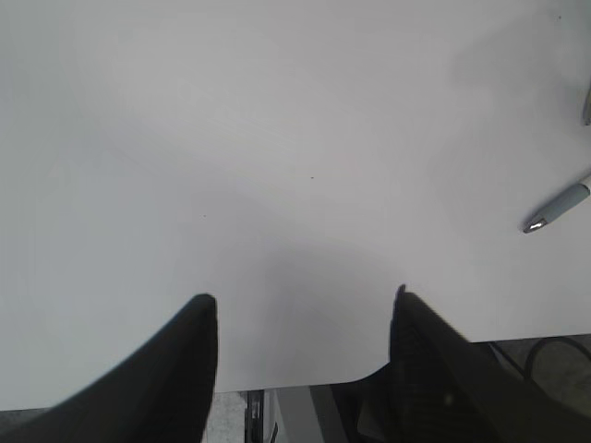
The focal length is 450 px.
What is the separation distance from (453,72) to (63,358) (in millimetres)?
345

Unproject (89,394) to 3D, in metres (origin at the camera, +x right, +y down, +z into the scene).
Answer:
(-0.034, 0.031, 0.075)

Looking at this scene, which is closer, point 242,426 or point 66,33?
point 66,33

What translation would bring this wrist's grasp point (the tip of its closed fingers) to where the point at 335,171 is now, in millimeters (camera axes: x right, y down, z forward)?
(27, -57, 209)

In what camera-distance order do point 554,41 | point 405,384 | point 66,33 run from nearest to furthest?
point 405,384, point 66,33, point 554,41

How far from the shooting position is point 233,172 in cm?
32.1

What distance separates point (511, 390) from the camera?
0.246 ft

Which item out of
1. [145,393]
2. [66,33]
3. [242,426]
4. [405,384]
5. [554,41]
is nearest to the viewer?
[145,393]

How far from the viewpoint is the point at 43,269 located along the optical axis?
314 millimetres

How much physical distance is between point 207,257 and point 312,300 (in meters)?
0.084

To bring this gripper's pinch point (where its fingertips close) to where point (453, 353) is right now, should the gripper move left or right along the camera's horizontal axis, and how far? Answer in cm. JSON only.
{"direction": "right", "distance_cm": 2.8}

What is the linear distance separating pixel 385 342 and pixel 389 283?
1.83 inches

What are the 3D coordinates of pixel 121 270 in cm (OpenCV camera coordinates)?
(-12.2, 4.5, 32.0)

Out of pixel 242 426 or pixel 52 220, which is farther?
pixel 242 426

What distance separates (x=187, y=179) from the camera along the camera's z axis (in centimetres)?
31.8

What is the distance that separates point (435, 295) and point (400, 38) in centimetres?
19.3

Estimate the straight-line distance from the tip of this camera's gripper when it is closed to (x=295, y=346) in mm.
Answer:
233

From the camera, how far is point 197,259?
0.326 metres

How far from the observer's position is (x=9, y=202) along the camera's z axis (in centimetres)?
30.7

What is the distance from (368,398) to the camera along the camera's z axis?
0.815 metres

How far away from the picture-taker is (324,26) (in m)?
0.317

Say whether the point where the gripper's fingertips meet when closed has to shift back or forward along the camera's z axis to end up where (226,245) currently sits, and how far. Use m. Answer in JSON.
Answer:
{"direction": "forward", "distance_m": 0.207}

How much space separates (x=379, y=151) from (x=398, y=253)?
3.06 inches

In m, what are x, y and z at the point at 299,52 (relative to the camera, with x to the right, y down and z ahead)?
(0.003, -0.107, 0.317)

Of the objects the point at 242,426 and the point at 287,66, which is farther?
the point at 242,426

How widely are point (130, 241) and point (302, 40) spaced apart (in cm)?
18.4

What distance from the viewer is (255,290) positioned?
13.12 inches
